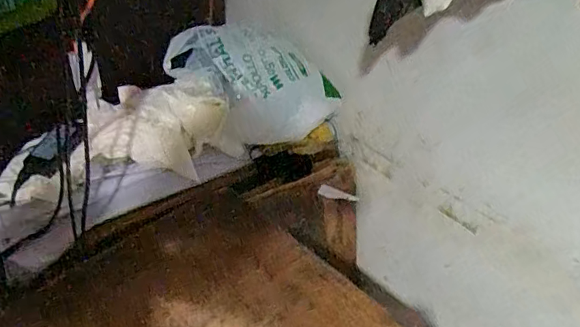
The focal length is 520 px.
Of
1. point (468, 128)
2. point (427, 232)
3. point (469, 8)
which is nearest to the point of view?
point (469, 8)

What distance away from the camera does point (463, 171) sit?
3.294 ft

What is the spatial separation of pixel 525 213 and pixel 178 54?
2.488 ft

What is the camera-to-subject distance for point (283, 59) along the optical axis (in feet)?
3.69

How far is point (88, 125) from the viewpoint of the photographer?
1010 mm

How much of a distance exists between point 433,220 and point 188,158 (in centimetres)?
51.1

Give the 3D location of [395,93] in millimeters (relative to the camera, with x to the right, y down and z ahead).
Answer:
(210, -140, 1062)

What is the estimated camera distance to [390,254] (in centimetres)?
120.2

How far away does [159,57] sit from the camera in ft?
3.62

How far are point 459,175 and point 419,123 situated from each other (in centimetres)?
12.5

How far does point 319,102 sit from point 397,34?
213mm

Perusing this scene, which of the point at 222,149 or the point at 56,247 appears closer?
the point at 56,247

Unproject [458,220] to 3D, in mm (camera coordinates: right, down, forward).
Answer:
(322, 108, 1031)

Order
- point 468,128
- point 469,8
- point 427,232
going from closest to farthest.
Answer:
point 469,8 → point 468,128 → point 427,232

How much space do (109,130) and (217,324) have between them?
452 millimetres

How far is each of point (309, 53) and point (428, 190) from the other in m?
0.39

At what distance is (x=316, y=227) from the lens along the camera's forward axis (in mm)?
1159

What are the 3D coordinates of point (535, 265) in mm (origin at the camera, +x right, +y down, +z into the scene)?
(422, 175, 938)

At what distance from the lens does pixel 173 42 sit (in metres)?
1.08

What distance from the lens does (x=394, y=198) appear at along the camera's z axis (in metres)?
1.13

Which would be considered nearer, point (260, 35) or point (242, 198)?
point (242, 198)

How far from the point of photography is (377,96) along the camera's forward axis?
110.7cm

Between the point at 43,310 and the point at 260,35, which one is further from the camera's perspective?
the point at 260,35
